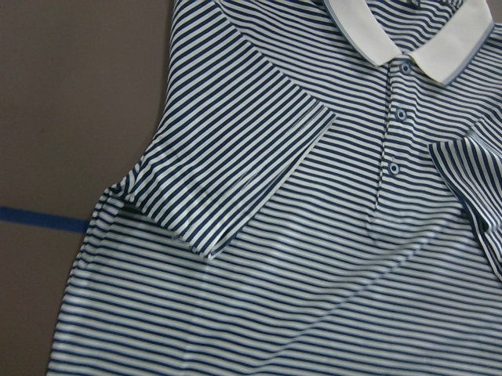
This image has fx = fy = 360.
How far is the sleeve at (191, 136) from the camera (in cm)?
29.8
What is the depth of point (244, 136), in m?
0.293
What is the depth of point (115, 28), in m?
0.296
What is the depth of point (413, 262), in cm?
29.8
